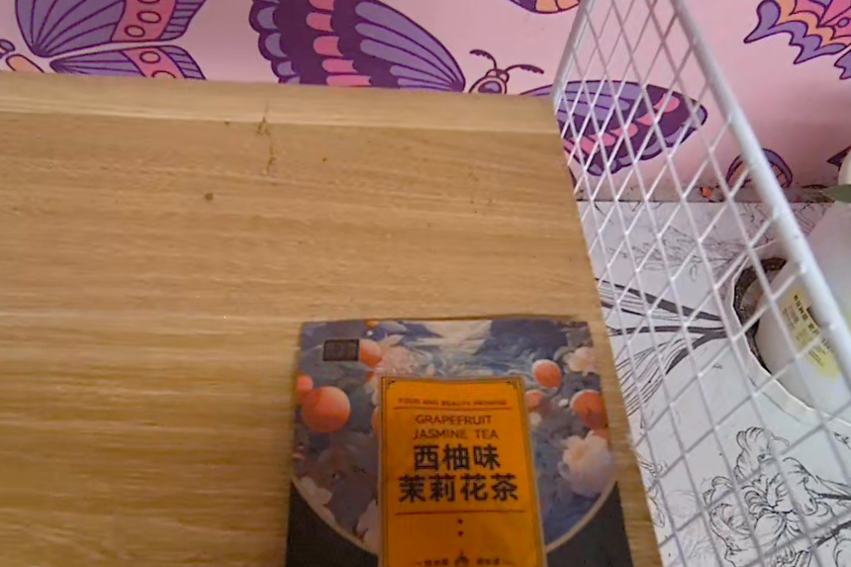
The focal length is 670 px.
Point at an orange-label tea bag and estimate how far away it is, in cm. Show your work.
Position in the image: (456, 433)
Opposite edges: (379, 482), (533, 480)
Span in pixels = √((533 − 379)² + (482 − 480)²) = 154 px
True span ≈ 3.7 cm
Depth = focal length × true span ÷ span in pixels = 670 × 3.7 ÷ 154 = 16.1 cm
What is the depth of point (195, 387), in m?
0.172
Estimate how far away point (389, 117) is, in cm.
23.1
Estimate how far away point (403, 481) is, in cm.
16.0
